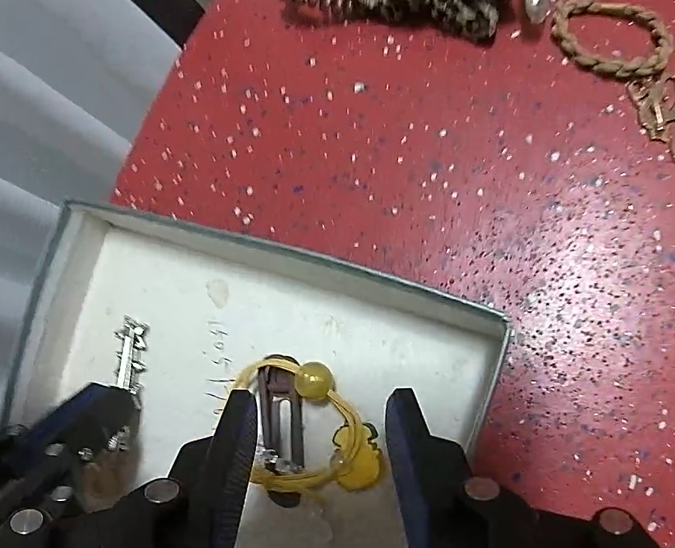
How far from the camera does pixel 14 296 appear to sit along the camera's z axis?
1.108 feet

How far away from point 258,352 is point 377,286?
0.198 feet

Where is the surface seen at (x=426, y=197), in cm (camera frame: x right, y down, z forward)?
(3.5, -3.0, 17.5)

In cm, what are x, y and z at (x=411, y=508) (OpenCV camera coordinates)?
(1.5, 4.6, 8.2)

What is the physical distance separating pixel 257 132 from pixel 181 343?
10.5 centimetres

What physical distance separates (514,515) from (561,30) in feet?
0.624

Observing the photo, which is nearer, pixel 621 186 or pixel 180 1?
pixel 621 186

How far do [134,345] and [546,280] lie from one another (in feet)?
0.583

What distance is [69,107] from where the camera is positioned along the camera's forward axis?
0.331m

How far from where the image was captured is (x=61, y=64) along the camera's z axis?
326 mm

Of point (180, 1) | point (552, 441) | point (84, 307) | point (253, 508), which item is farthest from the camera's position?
point (180, 1)

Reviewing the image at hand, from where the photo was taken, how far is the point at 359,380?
6.37 inches

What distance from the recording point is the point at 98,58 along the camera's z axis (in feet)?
1.155

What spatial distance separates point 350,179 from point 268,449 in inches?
4.40

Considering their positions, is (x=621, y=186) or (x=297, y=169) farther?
(x=297, y=169)

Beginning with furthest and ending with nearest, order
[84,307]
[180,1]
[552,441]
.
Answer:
[180,1] → [84,307] → [552,441]

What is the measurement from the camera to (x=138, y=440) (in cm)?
18.6

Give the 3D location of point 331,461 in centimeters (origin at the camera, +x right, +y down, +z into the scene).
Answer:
(-0.2, 6.5, 15.2)

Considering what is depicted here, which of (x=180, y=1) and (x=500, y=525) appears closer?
(x=500, y=525)

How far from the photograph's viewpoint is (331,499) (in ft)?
0.501

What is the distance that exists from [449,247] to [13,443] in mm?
187

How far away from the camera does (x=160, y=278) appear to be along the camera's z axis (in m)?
0.204

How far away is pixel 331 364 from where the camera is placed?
16.6 centimetres
